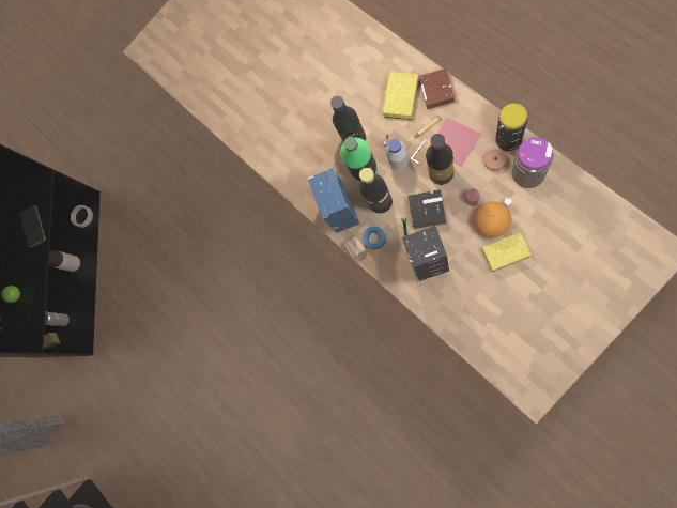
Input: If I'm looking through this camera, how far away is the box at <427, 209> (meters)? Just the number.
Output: 1.47
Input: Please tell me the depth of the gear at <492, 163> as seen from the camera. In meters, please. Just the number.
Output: 1.46
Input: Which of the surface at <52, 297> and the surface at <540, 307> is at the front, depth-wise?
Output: surface at <540, 307>
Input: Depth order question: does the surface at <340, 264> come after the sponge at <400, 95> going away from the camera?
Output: yes
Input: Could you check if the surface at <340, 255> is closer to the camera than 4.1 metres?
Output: yes
